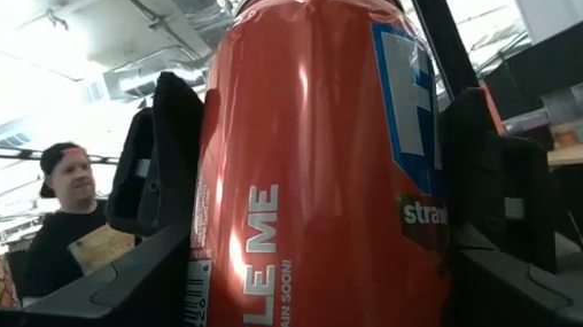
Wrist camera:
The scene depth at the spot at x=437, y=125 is 92 mm.
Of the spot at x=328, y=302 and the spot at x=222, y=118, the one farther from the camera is the spot at x=222, y=118.
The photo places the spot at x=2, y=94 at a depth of 3338 mm.
